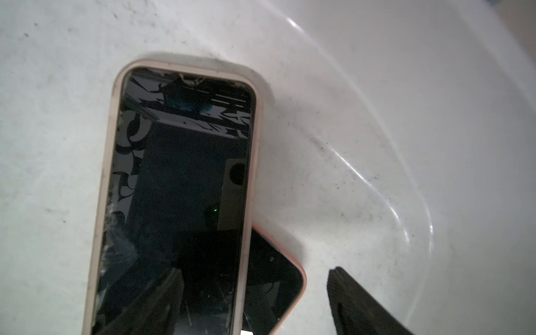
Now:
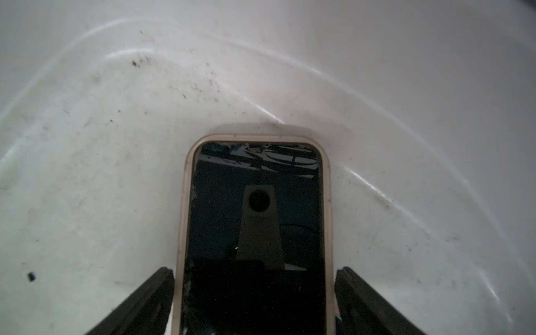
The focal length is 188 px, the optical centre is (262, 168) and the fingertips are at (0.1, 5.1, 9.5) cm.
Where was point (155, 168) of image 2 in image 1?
[84, 94]
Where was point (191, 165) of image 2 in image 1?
[120, 90]
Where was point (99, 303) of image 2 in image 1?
[31, 230]
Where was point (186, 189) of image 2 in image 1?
[113, 114]
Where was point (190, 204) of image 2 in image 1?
[117, 129]
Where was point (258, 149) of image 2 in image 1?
[193, 84]
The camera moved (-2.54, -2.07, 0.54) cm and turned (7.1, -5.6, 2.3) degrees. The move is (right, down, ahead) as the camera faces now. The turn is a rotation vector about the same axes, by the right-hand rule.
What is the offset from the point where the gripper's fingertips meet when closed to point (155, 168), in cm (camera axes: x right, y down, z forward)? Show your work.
Same point in image 1: (84, 94)
Lens distortion: small, but non-square pixels can throw off triangulation
Depth by eye ≈ 11.1 cm
Right of the camera = (x - centre x) · depth / focal length = (155 - 262) · 11.1 / 188 = -6.3 cm
Down from the camera = (y - centre y) · depth / focal length = (168 - 168) · 11.1 / 188 = 0.0 cm
Offset = (right, down, depth) - fingertips = (-6.3, 0.0, 11.1) - (0.1, 5.1, 9.5) = (-6.4, -5.1, 1.6) cm
If I closed now, would that point be between the fingertips? no
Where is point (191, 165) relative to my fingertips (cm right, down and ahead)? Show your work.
Same point in image 1: (120, 90)
Lens distortion: small
Corrected for the turn = (120, 90) rotated by (-7.1, 5.6, -2.3) degrees = (149, 125)
Shift in x = 149 - 191 = -42 px
Pixels from centre = 149 - 262 = -113 px
Depth = (focal length · move right - pixels from centre · move ahead) / shift = (188 · (-2.54) - (-113) · 0.54) / (-42) = (-477.52 - (-61.02)) / (-42) = -416.5 / (-42) = 9.9 cm
Right of the camera = (x - centre x) · depth / focal length = (191 - 262) · 9.9 / 188 = -3.7 cm
Down from the camera = (y - centre y) · depth / focal length = (165 - 168) · 9.9 / 188 = -0.2 cm
Offset = (right, down, depth) - fingertips = (-3.7, -0.2, 9.9) - (0.1, 5.1, 9.5) = (-3.8, -5.3, 0.4) cm
If I closed now, would that point be between the fingertips? no
